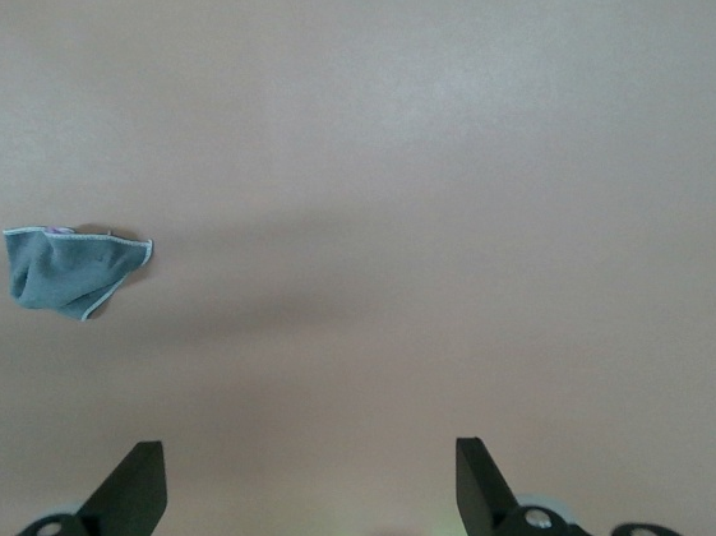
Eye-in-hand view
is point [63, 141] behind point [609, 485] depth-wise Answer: no
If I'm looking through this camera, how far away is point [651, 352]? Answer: about 630 mm
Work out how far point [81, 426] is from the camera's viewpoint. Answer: about 665 mm
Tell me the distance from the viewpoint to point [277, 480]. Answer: about 681 mm
